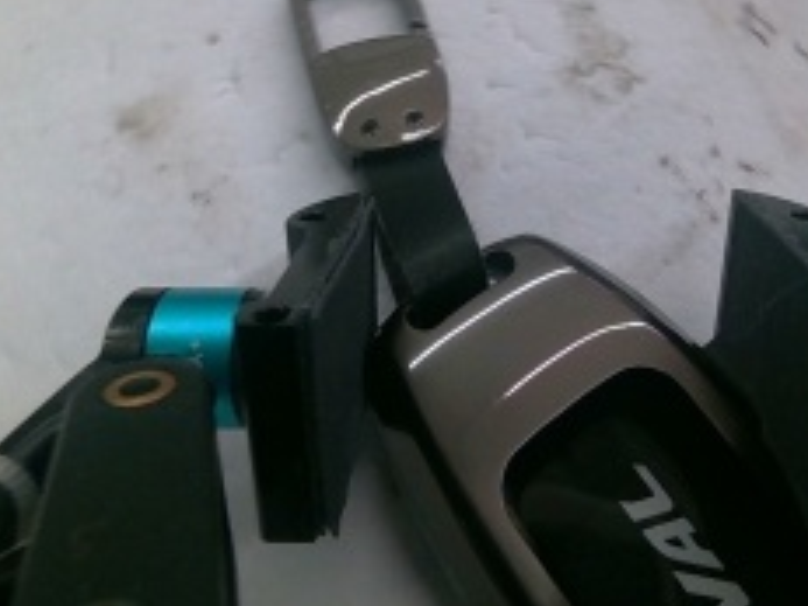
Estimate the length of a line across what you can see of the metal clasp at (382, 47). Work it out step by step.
True size ≈ 2.0 cm
Endpoints: (309, 66), (428, 36)
Size in pixels = √((428 − 309)² + (66 − 36)²) = 123 px
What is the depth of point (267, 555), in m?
0.097
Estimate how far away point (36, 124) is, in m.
0.120
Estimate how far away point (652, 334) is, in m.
0.089
